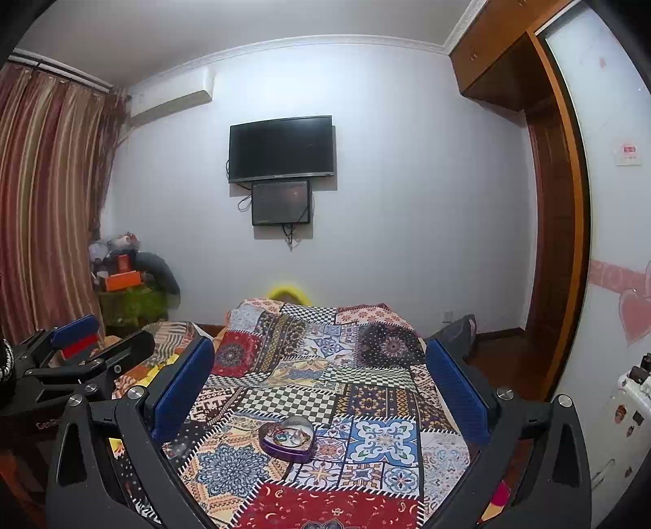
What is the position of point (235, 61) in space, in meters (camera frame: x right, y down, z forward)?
(-0.679, -1.723, 1.468)

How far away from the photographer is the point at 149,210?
5.682 ft

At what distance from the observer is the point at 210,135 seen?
5.263 ft

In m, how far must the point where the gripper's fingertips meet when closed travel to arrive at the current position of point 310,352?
0.72

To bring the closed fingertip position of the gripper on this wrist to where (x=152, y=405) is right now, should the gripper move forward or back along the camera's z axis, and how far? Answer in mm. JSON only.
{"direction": "back", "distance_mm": 66}

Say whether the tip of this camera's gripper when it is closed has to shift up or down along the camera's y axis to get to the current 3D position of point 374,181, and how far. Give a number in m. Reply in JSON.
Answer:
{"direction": "up", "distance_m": 0.633}

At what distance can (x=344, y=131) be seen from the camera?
1549 mm

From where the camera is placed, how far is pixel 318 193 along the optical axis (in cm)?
164.2

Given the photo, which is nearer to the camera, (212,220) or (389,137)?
(389,137)

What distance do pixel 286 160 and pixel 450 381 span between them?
65.44 inches

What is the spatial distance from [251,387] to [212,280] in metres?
1.41

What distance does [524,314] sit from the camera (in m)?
1.67

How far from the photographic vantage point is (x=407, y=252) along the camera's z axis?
167.5cm

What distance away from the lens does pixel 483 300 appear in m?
1.70

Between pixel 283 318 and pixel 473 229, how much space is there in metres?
1.52

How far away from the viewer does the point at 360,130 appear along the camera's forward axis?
1539 mm

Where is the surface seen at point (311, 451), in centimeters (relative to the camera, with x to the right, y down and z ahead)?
(-0.9, 30.8, 34.3)

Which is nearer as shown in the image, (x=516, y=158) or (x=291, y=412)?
(x=291, y=412)

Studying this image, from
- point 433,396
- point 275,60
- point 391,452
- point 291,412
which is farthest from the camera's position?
point 275,60

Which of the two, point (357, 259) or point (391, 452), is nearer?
point (391, 452)

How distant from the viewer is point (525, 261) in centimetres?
160.6

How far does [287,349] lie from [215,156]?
1524 millimetres

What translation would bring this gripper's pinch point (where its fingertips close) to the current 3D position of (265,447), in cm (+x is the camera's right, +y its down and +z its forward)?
(-8.8, 26.4, 21.1)

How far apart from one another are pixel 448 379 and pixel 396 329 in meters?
0.90

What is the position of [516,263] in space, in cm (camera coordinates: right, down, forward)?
(167.4, -4.7, 161.9)

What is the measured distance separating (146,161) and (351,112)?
174.0 cm

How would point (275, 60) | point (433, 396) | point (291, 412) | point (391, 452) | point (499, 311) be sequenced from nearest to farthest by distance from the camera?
point (391, 452), point (291, 412), point (433, 396), point (275, 60), point (499, 311)
